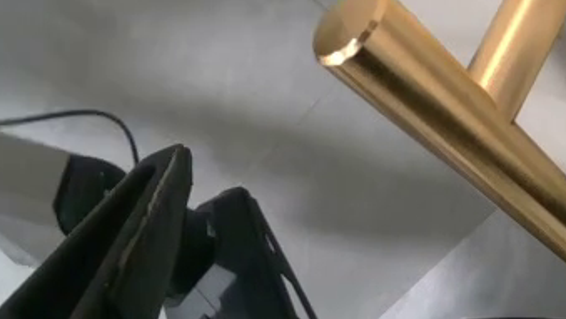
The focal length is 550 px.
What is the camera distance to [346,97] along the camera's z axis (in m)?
0.684

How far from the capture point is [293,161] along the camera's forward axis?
0.737 meters

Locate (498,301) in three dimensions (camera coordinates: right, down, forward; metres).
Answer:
(0.340, 0.224, 0.817)

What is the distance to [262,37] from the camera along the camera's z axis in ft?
2.036

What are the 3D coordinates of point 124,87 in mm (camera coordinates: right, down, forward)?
(-176, -81, 653)

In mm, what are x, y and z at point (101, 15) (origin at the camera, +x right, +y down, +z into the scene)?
(-184, -148, 601)

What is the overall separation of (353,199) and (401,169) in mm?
85

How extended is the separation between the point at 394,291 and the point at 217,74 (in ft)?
1.751

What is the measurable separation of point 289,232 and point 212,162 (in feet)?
0.589

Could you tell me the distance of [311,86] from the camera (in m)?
0.664

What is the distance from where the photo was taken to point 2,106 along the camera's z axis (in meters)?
0.670

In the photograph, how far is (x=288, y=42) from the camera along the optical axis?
24.64 inches

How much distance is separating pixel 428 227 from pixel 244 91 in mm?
391

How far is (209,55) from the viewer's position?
2.061 ft

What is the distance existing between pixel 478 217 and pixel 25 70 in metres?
0.664

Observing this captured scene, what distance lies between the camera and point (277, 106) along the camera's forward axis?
0.678 meters

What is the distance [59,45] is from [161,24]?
115mm

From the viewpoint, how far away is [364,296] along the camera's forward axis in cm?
95.8
